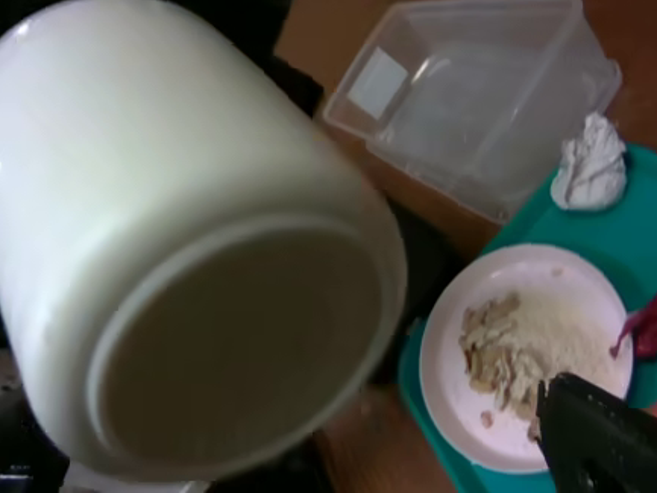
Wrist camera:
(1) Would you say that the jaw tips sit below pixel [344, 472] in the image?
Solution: No.
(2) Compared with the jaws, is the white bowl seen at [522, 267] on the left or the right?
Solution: Right.
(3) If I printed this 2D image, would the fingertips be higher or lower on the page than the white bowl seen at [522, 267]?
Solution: Lower.
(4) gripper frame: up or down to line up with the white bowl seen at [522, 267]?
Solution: Down.
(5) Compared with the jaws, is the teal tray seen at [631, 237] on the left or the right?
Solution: Right.
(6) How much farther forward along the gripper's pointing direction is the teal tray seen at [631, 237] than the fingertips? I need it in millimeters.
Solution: 276 mm.
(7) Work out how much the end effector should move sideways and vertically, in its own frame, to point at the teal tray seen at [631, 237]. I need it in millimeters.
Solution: Right: 255 mm / down: 104 mm.
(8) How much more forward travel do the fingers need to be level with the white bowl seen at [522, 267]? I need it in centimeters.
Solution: 31.5 cm.
